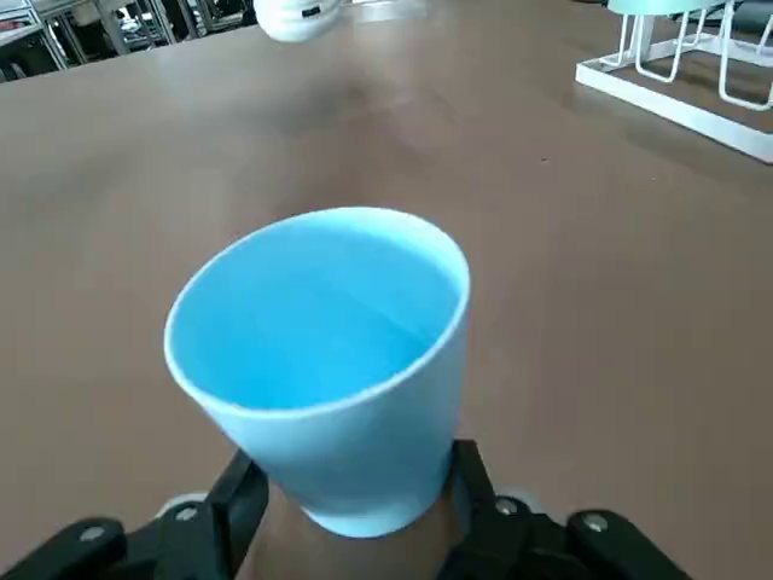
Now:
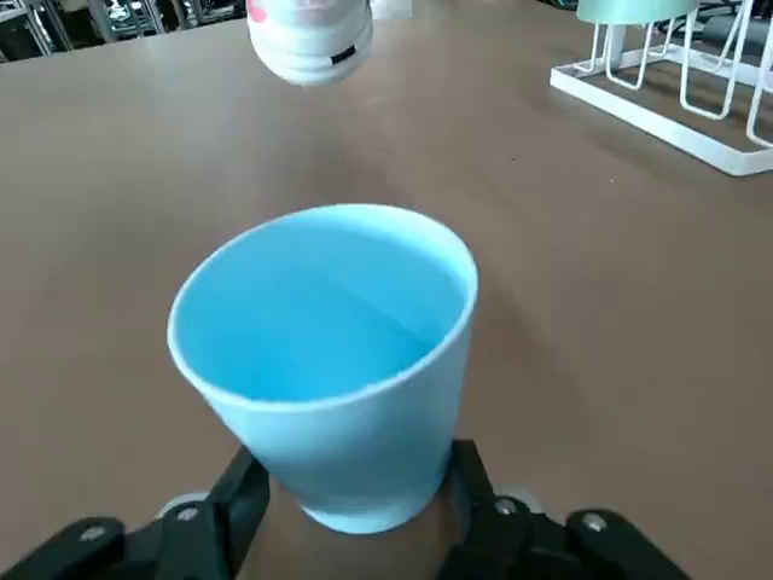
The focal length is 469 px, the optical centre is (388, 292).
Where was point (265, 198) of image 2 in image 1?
[284, 206]
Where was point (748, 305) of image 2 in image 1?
out of view
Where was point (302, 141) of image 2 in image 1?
[320, 146]
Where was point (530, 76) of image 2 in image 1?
[555, 72]
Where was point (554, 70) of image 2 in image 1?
[580, 65]
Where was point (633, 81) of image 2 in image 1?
[665, 73]
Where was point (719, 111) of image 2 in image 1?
[762, 102]
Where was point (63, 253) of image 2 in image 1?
[81, 267]
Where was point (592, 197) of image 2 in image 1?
[630, 196]
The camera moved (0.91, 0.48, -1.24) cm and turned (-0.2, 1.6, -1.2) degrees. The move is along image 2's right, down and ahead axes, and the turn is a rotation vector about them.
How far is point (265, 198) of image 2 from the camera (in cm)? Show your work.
Same point in image 1: (284, 206)
Lens distortion: small
Without the rotation = (284, 206) rotated by (0.2, -1.6, 1.2) degrees = (272, 201)
Shift in x = 272 - 265 = 7 px, too small to triangulate
Estimated depth ≈ 34.4 cm
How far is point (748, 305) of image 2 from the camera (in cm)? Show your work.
Same point in image 1: out of view, so can't triangulate
Estimated depth ≈ 20.6 cm
